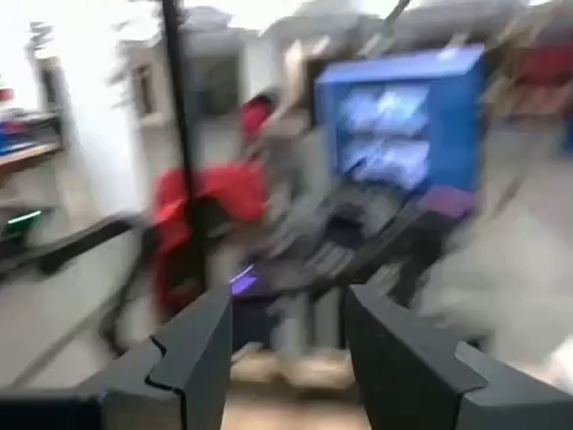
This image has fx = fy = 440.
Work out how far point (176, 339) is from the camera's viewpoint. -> 7.3 cm
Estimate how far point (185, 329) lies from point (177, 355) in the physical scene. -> 0.9 cm
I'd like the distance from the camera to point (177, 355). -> 6.7 cm
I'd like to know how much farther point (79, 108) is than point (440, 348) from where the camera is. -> 302.0 cm
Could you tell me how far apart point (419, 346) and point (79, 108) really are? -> 348.3 cm
